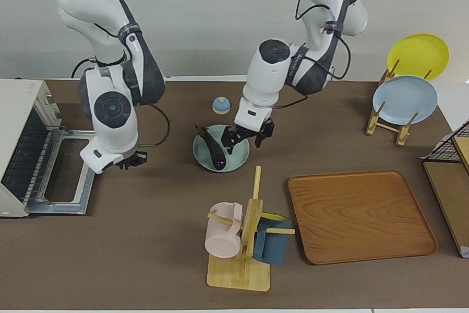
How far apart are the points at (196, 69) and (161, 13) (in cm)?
42.4
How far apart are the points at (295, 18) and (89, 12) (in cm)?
134.6
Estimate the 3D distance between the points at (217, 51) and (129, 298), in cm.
147.2
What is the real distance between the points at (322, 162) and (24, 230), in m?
0.906
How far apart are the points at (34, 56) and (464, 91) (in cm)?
213.6
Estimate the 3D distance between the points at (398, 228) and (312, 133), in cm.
38.2
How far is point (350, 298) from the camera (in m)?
0.799
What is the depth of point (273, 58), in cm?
68.4
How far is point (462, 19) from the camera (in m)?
1.788
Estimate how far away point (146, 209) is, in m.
0.935
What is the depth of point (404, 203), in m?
0.955
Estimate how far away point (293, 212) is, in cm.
93.4
